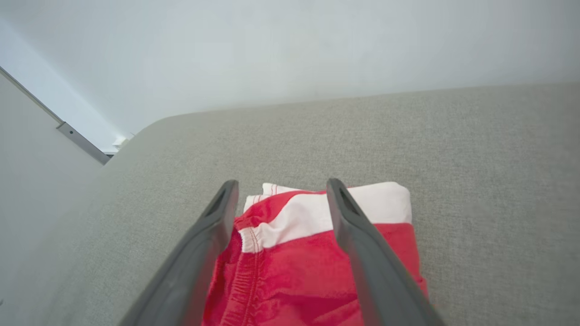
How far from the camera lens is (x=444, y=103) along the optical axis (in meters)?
0.277

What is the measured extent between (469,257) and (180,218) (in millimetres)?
297

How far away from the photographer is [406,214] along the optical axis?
159 mm

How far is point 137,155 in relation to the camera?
1.553 ft

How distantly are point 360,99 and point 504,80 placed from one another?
273 mm

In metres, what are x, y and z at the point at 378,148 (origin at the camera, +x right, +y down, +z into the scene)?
(0.100, -0.036, 0.251)

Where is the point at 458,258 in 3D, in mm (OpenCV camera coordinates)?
(123, 58, 158)

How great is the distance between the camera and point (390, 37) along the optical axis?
393mm

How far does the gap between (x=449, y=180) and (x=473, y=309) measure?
0.349ft

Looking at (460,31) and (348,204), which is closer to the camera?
(348,204)

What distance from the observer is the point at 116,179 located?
0.430m

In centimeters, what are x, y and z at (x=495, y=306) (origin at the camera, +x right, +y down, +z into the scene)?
(13.2, 8.1, 13.5)

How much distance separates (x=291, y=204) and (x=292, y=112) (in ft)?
0.785

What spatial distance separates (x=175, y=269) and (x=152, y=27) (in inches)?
27.92

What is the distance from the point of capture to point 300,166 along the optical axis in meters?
0.268

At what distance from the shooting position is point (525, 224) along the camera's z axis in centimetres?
15.7

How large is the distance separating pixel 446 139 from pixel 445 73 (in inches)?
10.33

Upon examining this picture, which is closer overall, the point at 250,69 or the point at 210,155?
the point at 210,155

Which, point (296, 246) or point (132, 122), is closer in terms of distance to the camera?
point (296, 246)

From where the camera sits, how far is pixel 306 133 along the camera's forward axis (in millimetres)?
312

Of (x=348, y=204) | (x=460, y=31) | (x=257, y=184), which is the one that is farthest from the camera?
(x=460, y=31)

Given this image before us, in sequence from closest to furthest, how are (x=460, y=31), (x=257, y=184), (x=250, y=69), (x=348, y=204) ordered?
(x=348, y=204), (x=257, y=184), (x=460, y=31), (x=250, y=69)

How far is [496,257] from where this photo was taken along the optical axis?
5.93 inches
